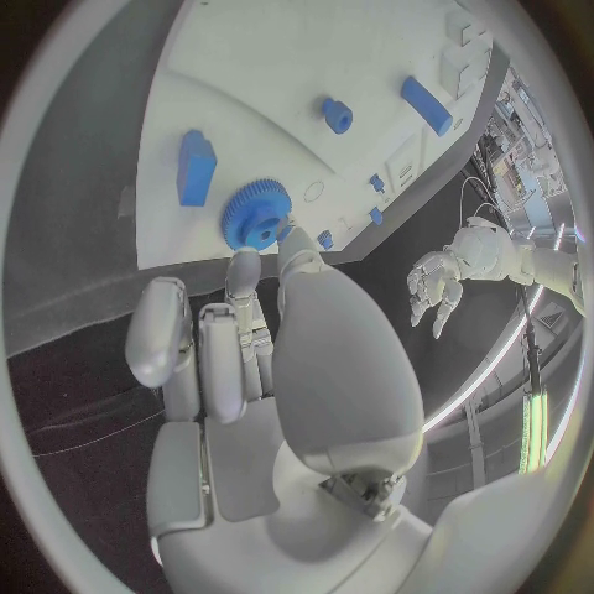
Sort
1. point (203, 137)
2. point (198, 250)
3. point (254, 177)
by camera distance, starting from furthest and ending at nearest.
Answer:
point (198, 250) → point (254, 177) → point (203, 137)

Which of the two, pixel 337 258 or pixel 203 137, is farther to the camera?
pixel 337 258

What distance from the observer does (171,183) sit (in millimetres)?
74

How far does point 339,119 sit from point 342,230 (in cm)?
23.8

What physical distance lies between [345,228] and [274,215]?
8.23 inches

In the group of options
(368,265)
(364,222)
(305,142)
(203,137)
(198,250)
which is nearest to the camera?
(203,137)

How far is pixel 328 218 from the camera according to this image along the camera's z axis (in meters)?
0.22

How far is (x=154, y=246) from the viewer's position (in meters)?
0.10

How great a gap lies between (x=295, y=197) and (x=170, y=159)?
0.11 meters

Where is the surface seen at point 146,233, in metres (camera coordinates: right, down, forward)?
(-0.098, -0.035, 0.085)

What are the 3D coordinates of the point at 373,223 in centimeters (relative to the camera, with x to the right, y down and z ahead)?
(19.3, -13.8, 35.2)

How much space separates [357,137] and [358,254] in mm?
496

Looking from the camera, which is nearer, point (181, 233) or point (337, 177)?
point (181, 233)

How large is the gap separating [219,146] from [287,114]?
40 millimetres

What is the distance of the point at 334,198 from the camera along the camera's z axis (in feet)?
0.61

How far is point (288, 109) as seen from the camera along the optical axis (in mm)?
63

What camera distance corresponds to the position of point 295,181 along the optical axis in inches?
5.18

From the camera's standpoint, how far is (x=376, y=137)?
0.336ft

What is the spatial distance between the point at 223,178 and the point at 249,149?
23 mm

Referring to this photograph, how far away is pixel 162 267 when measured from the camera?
0.397 ft

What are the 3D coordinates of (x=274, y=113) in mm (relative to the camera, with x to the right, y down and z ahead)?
(-8, -71, 62)

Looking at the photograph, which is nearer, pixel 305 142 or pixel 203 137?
pixel 203 137

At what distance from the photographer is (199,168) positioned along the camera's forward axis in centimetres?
5.5
